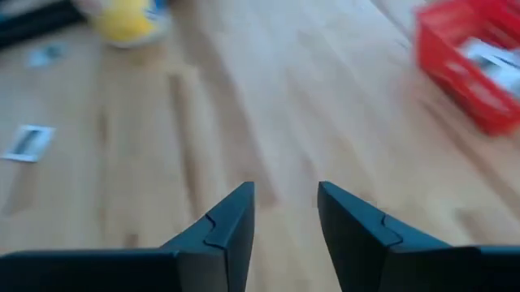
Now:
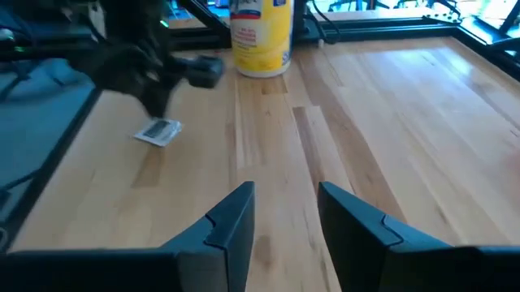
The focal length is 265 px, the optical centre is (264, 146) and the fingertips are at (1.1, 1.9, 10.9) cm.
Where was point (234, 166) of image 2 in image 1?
[106, 166]
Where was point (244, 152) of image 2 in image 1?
[117, 146]
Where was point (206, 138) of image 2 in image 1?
[78, 139]
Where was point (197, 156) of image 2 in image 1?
[69, 163]
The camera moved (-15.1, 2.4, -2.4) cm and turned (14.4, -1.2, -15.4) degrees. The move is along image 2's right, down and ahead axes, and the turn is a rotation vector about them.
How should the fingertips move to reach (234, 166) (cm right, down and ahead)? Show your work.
Same point in image 1: (106, 166)
Lens distortion: small
Corrected for the turn = (106, 166) rotated by (-14.4, 1.2, 15.4) degrees = (100, 190)
Disparity in x = 100 − 234 = -134 px
Pixels from centre = 100 − 264 = -164 px
Depth = (focal length × move right − pixels from centre × move ahead) / disparity = (265 × (-15.1) − (-164) × (-2.4)) / (-134) = (-4001.5 − 393.6) / (-134) = -4395.1 / (-134) = 32.8 cm
Right of the camera = (x − centre x) × depth / focal length = (234 − 264) × 32.8 / 265 = -3.7 cm
Down from the camera = (y − centre y) × depth / focal length = (166 − 146) × 32.8 / 265 = 2.5 cm
From the fingertips = (right, down, depth) − fingertips = (-3.7, 2.5, 32.8) − (1.1, 1.9, 10.9) = (-4.8, 0.6, 21.9) cm
Would closing now pinch that exact spot? no
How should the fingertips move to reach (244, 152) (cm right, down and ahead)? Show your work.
Same point in image 1: (117, 146)
Lens distortion: small
Corrected for the turn = (117, 146) rotated by (-14.4, 1.2, 15.4) degrees = (119, 174)
Disparity in x = 119 − 244 = -125 px
Pixels from centre = 119 − 264 = -145 px
Depth = (focal length × move right − pixels from centre × move ahead) / disparity = (265 × (-15.1) − (-145) × (-2.4)) / (-125) = (-4001.5 − 348) / (-125) = -4349.5 / (-125) = 34.8 cm
Right of the camera = (x − centre x) × depth / focal length = (244 − 264) × 34.8 / 265 = -2.6 cm
Down from the camera = (y − centre y) × depth / focal length = (152 − 146) × 34.8 / 265 = 0.8 cm
From the fingertips = (right, down, depth) − fingertips = (-2.6, 0.8, 34.8) − (1.1, 1.9, 10.9) = (-3.7, -1.1, 23.9) cm
Would closing now pinch that exact spot? no
